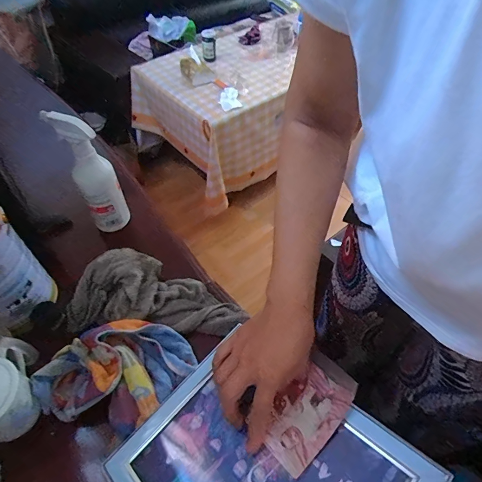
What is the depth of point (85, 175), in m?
0.574
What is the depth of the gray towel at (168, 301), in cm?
55.7
